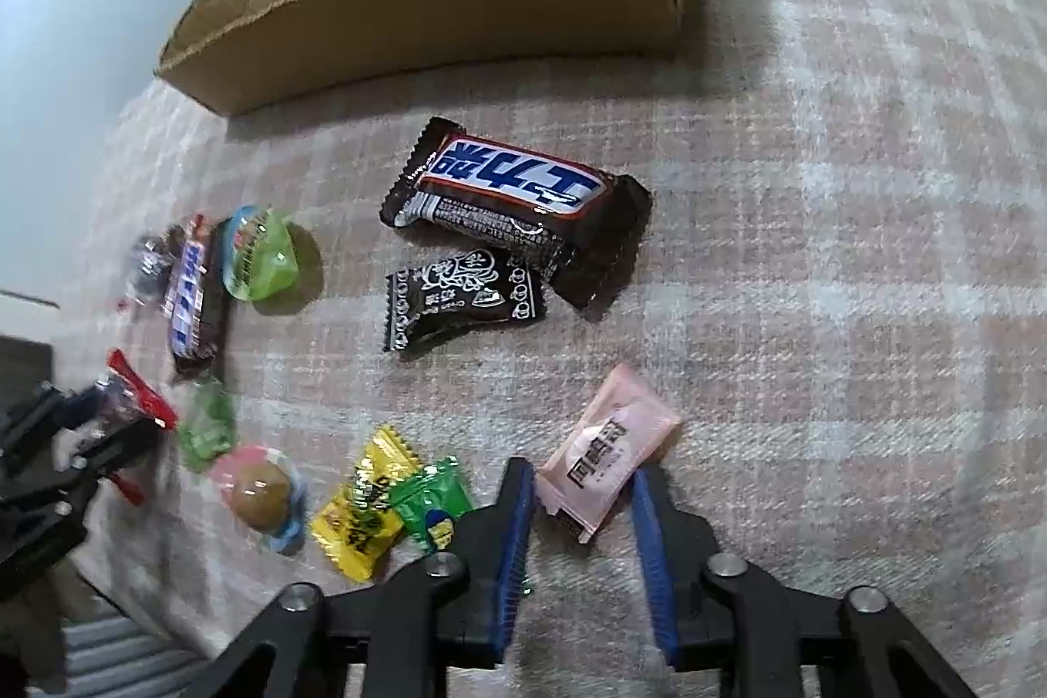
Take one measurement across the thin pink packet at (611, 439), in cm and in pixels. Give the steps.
Actual size ≈ 4.2 cm
Edge pixels: (554, 514), (650, 390)
Apparent size = √((650 - 554)² + (514 - 390)²) = 157 px
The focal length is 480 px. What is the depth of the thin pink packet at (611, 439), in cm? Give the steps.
Distance = focal length × actual size / apparent size = 480 × 4.2 / 157 = 12.8 cm
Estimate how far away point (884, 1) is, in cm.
12.3
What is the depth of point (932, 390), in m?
0.11
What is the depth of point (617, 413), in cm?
12.4
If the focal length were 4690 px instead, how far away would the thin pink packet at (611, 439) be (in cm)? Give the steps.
Distance = focal length × actual size / apparent size = 4690 × 4.2 / 157 = 125.5 cm
